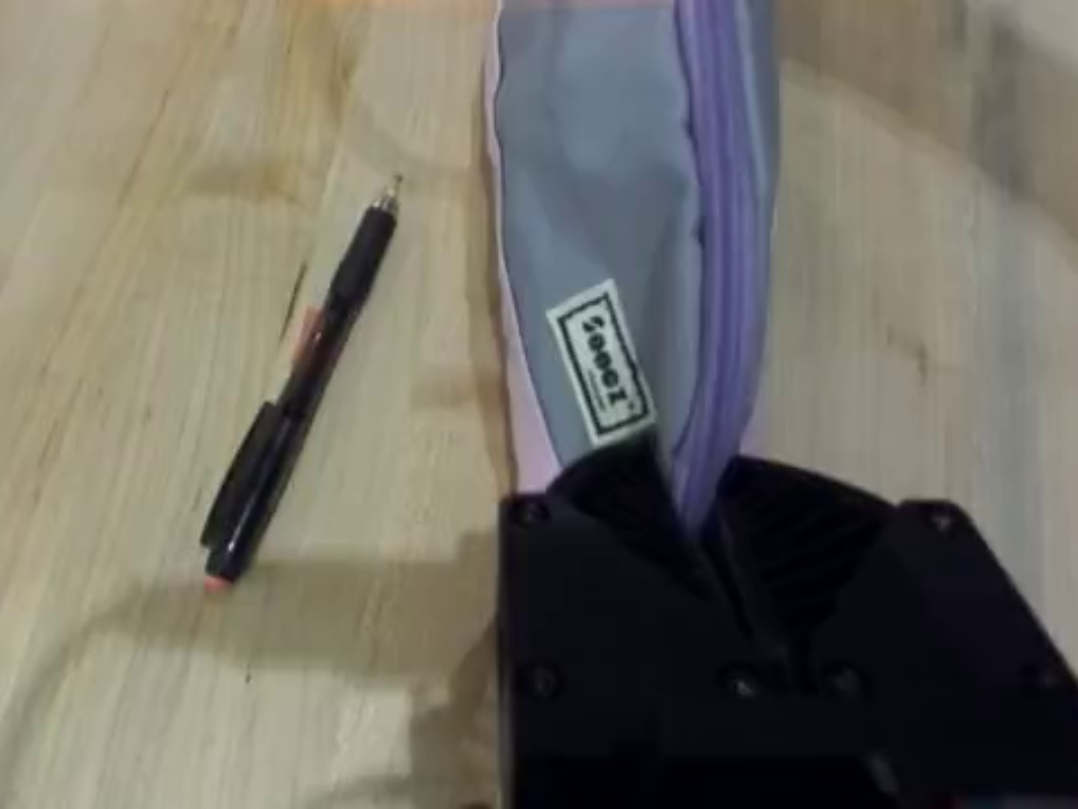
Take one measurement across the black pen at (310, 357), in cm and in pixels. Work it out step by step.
Actual span ~ 14.3 cm
Edges: (208, 584), (387, 189)
Span in pixels = sqrt((387 - 208)**2 + (584 - 189)**2) = 434 px
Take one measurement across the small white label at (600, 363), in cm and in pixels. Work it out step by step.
Actual span ~ 1.8 cm
Edges: (570, 374), (634, 352)
Span in pixels = sqrt((634 - 570)**2 + (374 - 352)**2) = 68 px
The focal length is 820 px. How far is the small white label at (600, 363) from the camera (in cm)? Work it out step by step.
Distance from the camera = focal length * actual span / span in pixels = 820 * 1.8 / 68 = 21.7 cm
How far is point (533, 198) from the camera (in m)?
0.228
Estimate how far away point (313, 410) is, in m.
0.254
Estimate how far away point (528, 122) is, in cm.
23.2
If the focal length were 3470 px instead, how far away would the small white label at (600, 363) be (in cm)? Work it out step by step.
Distance from the camera = focal length * actual span / span in pixels = 3470 * 1.8 / 68 = 91.9 cm
